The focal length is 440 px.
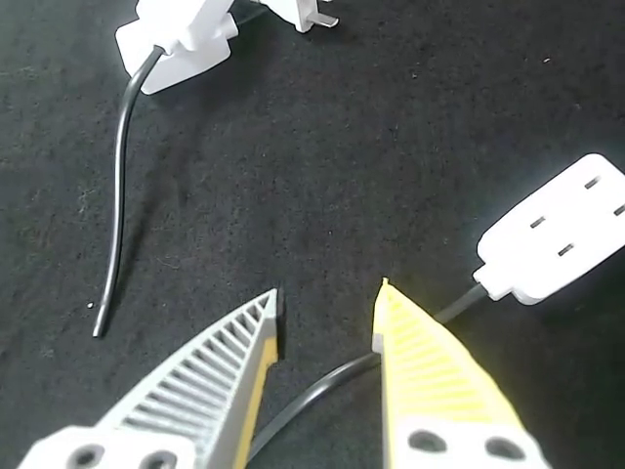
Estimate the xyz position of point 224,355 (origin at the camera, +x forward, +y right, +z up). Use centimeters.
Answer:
(10.3, -2.1, -2.8)

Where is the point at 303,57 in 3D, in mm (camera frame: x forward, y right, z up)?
(187, -4, 75)

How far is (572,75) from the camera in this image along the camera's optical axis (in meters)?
0.159

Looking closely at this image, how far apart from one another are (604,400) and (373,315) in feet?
0.230

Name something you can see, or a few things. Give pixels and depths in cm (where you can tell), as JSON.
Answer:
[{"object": "loose plug", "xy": [303, 11]}, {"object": "white outlet socket", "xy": [562, 234], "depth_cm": 12.9}, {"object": "black cable", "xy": [313, 391]}]

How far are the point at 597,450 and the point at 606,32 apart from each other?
144 millimetres

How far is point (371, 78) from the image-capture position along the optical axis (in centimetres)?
17.7

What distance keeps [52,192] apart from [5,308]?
52 millimetres

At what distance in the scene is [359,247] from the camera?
6.16 inches

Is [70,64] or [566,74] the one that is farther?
[70,64]

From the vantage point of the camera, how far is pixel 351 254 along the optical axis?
0.513 ft

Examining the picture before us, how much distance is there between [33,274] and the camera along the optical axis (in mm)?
185

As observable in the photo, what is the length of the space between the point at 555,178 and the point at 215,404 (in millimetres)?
128

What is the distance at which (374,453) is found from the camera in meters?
0.136

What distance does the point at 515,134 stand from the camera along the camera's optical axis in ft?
0.514

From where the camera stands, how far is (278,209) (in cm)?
16.8

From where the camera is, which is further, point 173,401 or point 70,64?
point 70,64
